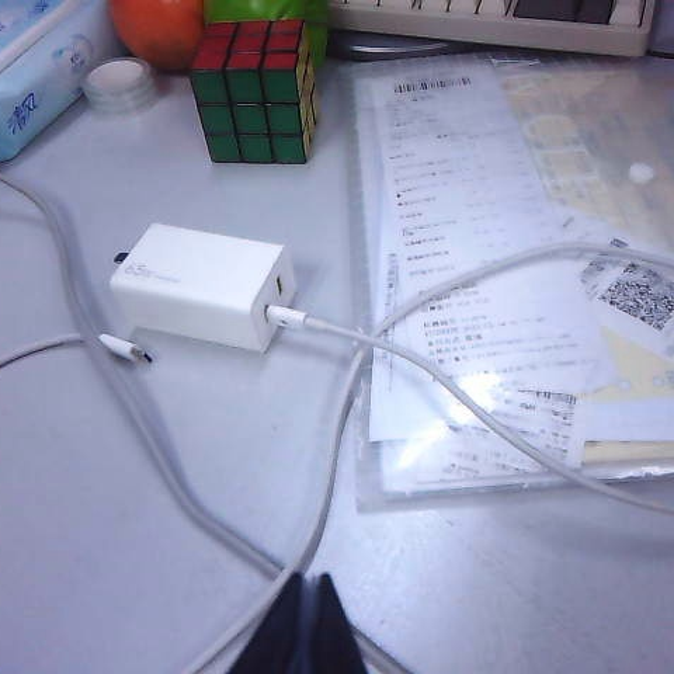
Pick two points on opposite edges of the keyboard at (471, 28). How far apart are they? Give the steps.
Physical span ≈ 20.2 cm
Opposite edges: (337, 28), (649, 28)
Span in pixels = 649 - 337 = 312 px
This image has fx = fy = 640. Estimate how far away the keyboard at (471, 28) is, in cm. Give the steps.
Depth = focal length * physical span / span in pixels = 640 * 20.2 / 312 = 41.4 cm
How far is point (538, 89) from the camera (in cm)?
39.4
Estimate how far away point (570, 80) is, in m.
0.40
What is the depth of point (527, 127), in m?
0.37
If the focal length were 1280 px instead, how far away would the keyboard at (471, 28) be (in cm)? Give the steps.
Depth = focal length * physical span / span in pixels = 1280 * 20.2 / 312 = 82.9 cm
